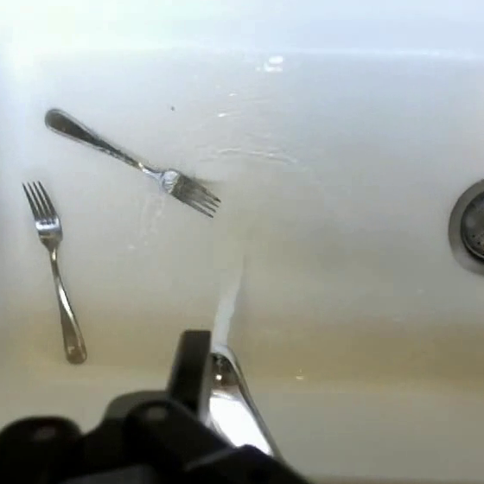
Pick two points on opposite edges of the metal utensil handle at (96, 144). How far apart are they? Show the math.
Real size ≈ 12.0 cm
Opposite edges: (45, 113), (143, 172)
Size in the image = √((143 − 45)² + (172 − 113)²) = 114 px
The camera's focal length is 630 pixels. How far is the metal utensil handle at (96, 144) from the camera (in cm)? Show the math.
Depth = focal length × real size ÷ size in the image = 630 × 12.0 ÷ 114 = 66.3 cm
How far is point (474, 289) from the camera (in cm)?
70.3
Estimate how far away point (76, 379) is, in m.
0.74
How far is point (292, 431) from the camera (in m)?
0.68
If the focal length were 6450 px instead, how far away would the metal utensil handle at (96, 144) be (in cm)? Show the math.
Depth = focal length × real size ÷ size in the image = 6450 × 12.0 ÷ 114 = 678.9 cm
